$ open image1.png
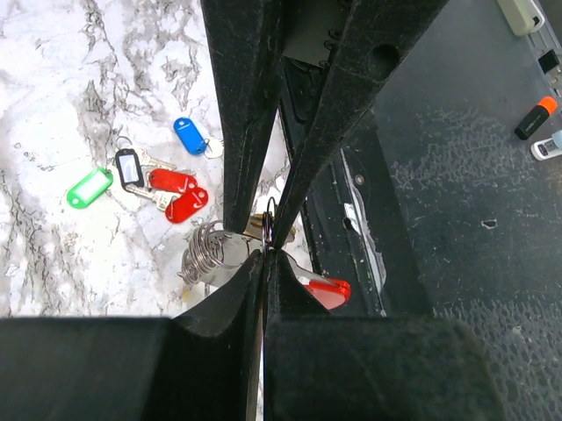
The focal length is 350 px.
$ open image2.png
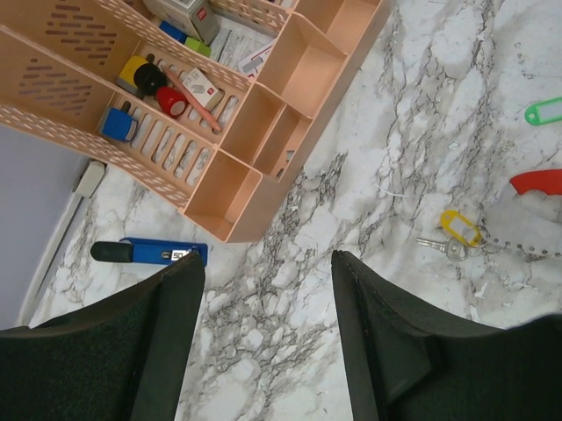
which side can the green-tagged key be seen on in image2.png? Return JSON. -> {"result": "right"}
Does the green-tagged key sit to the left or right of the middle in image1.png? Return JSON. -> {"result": "left"}
